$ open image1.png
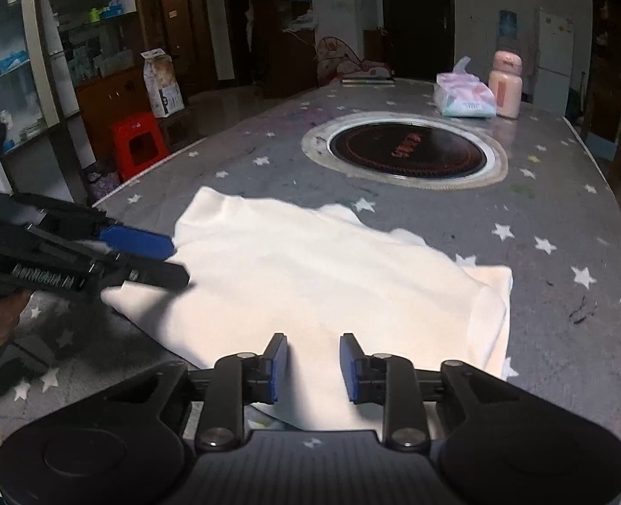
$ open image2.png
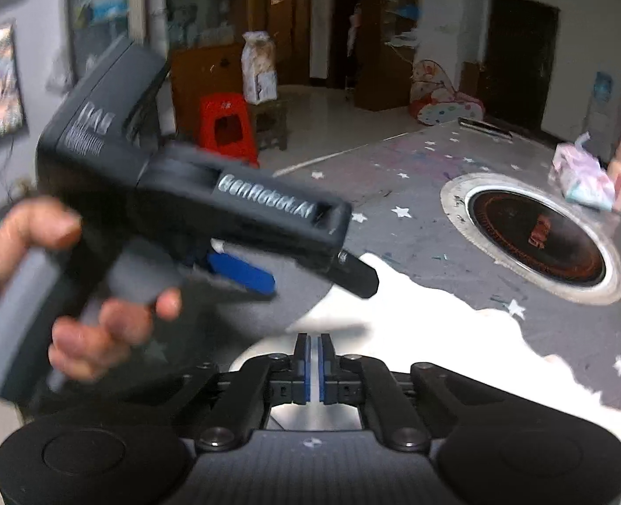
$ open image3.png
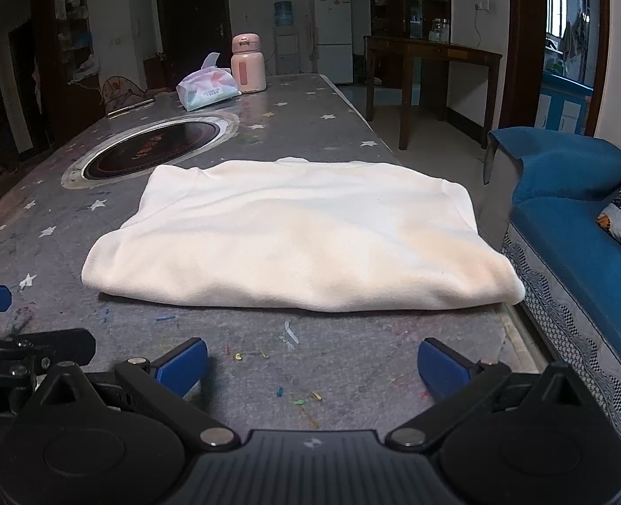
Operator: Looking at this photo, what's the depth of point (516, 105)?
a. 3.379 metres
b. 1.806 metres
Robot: b.
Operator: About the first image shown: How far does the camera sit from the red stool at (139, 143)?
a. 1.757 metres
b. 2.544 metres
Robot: a.
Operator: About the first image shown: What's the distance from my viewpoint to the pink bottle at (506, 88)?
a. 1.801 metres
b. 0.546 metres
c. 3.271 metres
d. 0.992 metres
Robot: b.
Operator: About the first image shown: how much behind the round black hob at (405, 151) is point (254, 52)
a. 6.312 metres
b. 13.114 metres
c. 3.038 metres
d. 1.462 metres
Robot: c.
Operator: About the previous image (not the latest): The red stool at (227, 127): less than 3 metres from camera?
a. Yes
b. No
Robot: a.
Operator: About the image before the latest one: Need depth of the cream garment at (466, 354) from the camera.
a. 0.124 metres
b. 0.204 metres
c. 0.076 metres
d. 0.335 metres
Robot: b.
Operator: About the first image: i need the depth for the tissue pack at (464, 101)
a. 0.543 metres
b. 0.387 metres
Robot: a.
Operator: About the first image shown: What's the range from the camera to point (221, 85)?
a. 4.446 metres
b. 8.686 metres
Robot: a.
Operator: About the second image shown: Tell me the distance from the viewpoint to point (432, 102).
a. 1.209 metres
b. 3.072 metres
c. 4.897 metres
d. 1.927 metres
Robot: b.
